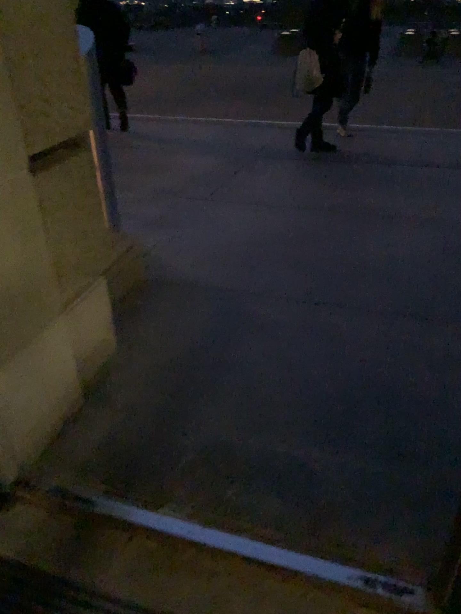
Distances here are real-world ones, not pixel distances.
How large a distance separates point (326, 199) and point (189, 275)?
1.65 m

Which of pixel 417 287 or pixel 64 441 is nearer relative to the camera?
pixel 64 441

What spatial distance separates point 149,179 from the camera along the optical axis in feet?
15.5

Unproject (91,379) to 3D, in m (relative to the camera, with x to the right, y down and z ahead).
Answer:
(-0.56, 0.32, 2.07)

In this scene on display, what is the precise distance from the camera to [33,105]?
1.51 metres

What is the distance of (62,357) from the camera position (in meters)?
1.83

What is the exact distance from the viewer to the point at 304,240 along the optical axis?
11.4ft

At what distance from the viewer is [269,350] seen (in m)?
2.37

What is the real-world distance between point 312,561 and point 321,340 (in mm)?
1136

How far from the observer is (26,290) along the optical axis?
5.22 ft

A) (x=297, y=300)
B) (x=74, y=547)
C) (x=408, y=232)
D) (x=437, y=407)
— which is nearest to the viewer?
(x=74, y=547)

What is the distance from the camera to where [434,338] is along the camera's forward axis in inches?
95.0

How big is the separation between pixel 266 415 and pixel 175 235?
1919 millimetres

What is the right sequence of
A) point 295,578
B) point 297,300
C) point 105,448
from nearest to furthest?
point 295,578 < point 105,448 < point 297,300

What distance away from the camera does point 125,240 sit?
8.44 ft

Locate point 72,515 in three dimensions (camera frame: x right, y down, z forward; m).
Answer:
(-0.51, 0.70, 1.65)

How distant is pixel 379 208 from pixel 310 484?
9.01 ft

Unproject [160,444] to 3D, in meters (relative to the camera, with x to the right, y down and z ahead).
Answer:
(-0.25, 0.52, 1.87)

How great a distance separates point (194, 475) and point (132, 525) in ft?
0.84

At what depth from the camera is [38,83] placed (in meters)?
1.53

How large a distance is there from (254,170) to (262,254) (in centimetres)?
187

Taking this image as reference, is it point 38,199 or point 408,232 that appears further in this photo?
point 408,232

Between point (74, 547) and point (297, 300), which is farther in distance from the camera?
point (297, 300)
